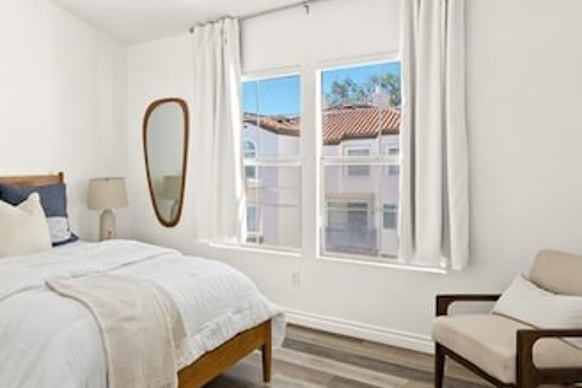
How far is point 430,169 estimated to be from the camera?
10.8ft

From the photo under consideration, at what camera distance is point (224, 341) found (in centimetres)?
249

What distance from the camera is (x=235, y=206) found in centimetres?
406

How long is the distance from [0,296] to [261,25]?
9.63ft

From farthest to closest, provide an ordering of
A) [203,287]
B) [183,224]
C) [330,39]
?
[183,224] → [330,39] → [203,287]

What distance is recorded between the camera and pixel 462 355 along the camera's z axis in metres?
2.60

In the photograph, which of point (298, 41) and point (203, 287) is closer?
point (203, 287)

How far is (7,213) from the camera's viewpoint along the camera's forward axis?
2761 millimetres

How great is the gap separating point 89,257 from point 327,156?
196 centimetres

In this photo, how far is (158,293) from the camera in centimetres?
215

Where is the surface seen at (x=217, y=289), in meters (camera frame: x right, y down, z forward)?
(-0.40, 0.50, 2.50)

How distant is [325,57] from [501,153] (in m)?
1.35

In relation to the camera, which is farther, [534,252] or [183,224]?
[183,224]

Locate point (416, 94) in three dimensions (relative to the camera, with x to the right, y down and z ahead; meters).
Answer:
(0.78, -0.66, 3.33)

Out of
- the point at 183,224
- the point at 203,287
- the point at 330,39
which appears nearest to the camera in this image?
the point at 203,287

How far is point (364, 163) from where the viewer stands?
12.2 ft

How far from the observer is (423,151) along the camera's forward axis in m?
3.33

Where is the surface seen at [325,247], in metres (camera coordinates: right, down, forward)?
(0.23, 0.41, 3.87)

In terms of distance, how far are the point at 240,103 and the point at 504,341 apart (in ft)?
8.30

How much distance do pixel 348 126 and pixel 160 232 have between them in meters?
2.03

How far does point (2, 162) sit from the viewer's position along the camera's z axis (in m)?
3.42

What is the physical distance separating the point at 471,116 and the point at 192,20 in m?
2.33

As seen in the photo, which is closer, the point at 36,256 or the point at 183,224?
the point at 36,256
